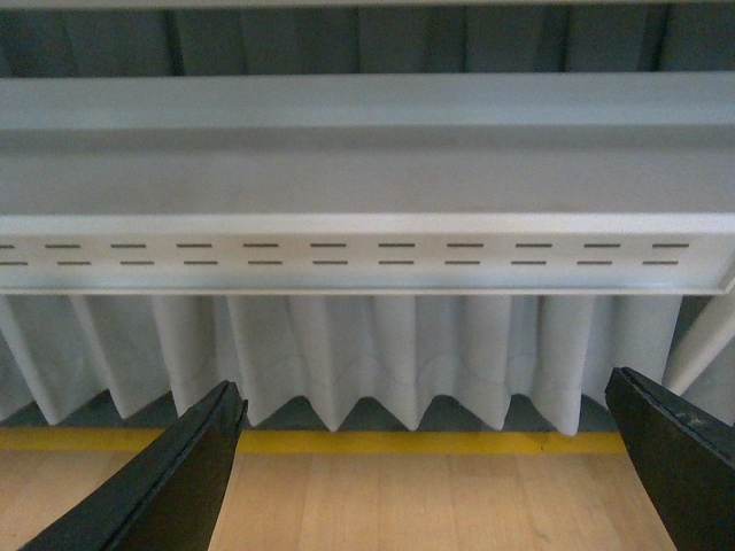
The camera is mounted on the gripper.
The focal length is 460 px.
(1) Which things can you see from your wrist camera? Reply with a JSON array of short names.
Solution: ["white slotted metal panel", "pale pleated curtain", "yellow strip", "light wooden surface", "two dark gripper fingers"]
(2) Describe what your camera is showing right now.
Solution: Two dark gripper fingers reach over a light wooden surface with a yellow strip at its far edge, facing a pale pleated curtain that hangs below a white slotted metal panel.
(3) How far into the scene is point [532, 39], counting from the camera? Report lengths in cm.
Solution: ~56 cm
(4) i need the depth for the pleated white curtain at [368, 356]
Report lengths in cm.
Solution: ~80 cm
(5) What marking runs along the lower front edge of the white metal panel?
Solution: Two rows of short slots
